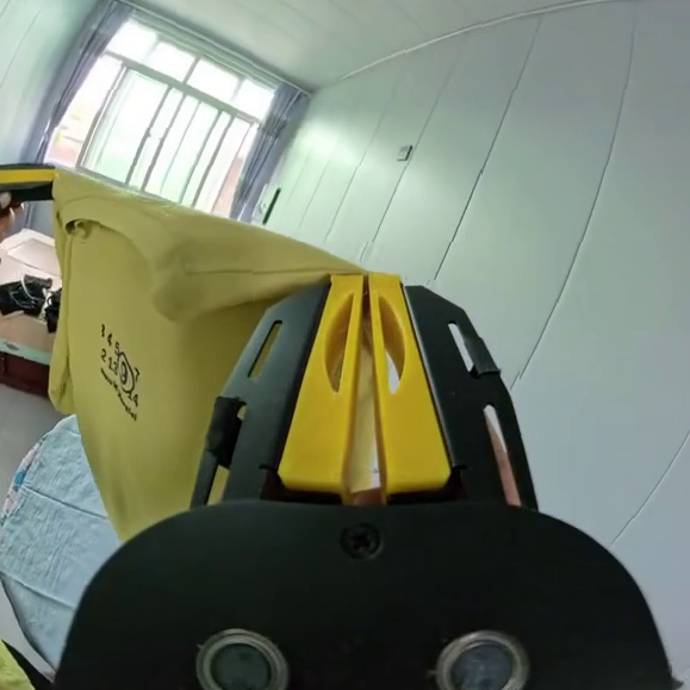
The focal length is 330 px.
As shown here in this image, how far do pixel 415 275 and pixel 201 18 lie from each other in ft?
11.44

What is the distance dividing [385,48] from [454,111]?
130.3cm

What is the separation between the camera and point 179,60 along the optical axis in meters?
2.58

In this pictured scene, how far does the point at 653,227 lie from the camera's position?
75.9 cm

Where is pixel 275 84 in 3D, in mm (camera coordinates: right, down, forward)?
(-895, -3045, 3133)

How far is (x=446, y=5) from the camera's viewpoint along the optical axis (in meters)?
1.35

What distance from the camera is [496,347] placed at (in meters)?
1.23

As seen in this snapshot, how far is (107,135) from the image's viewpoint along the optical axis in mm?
2658

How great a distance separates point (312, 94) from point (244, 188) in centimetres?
144.6

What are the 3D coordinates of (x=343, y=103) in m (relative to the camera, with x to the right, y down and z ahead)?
(-0.047, -2.288, 2.638)

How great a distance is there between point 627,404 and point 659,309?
321 millimetres

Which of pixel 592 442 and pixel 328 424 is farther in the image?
pixel 592 442

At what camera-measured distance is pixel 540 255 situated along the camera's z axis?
1.12 m

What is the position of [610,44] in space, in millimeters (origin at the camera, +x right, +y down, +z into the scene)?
(1205, -1305, 772)

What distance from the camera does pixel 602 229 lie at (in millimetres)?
916

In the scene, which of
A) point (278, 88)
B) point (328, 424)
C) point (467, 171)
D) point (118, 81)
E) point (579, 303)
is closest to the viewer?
point (328, 424)

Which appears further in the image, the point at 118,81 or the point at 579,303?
the point at 118,81

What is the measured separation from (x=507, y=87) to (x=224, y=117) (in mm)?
3263

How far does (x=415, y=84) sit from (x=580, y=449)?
244.3cm

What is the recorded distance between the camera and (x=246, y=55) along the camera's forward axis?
2.78 meters

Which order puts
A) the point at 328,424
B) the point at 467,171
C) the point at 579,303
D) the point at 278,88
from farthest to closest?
the point at 278,88
the point at 467,171
the point at 579,303
the point at 328,424

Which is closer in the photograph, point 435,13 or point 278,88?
point 435,13

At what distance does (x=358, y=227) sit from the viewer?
82.99 inches
